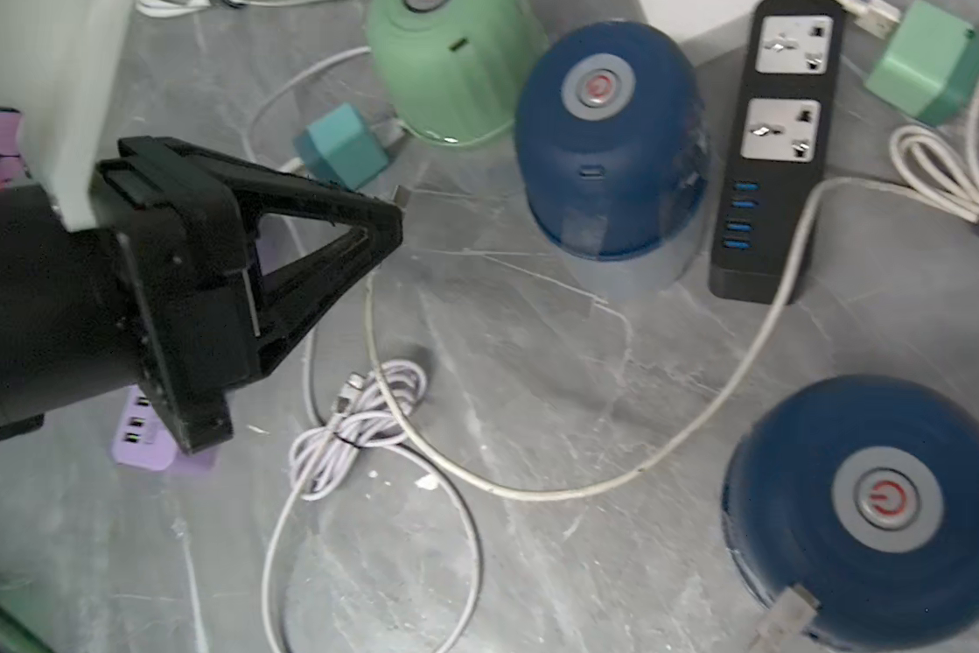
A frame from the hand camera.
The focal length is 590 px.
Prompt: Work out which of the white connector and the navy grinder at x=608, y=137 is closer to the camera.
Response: the white connector

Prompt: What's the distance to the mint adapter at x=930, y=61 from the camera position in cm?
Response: 29.1 cm

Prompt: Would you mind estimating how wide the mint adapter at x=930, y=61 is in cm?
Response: 4.7 cm

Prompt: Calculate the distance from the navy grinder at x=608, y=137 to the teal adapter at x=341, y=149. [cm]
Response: 21.3 cm

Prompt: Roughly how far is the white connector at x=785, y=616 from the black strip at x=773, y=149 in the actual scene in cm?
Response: 22.2 cm

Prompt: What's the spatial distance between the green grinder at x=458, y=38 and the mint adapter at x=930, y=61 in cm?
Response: 23.2 cm

